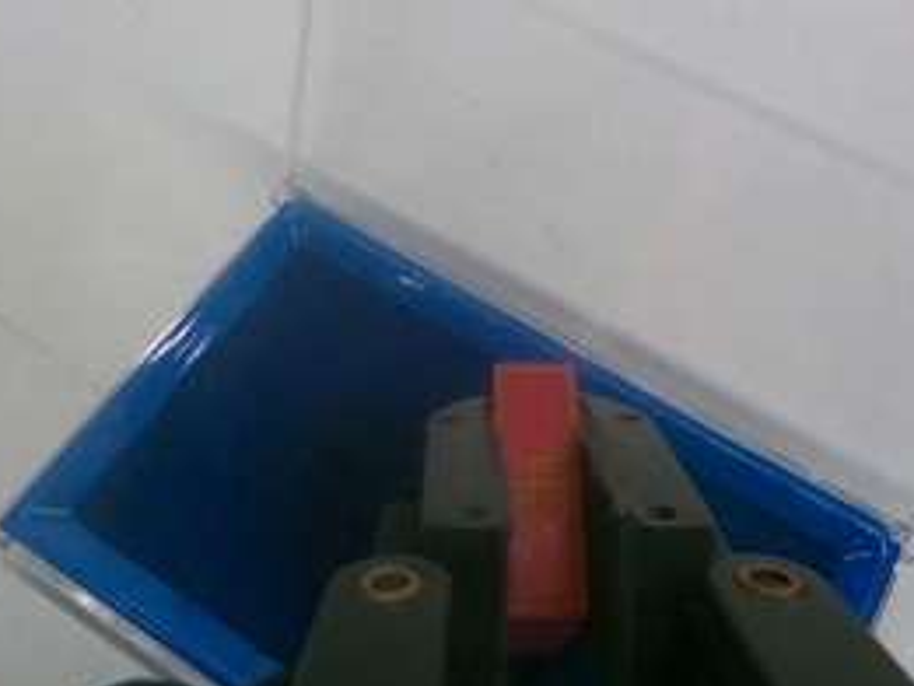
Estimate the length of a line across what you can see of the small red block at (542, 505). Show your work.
Real size ~ 3.9 cm
Opposite edges: (532, 364), (554, 650)
Size in the image = sqrt((554 - 532)**2 + (650 - 364)**2) = 287 px
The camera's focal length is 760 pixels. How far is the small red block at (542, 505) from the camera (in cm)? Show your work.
Depth = focal length * real size / size in the image = 760 * 3.9 / 287 = 10.3 cm
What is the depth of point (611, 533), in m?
0.080
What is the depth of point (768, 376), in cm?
16.3
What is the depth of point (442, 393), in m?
0.141
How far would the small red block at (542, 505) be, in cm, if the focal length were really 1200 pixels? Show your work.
Depth = focal length * real size / size in the image = 1200 * 3.9 / 287 = 16.3 cm
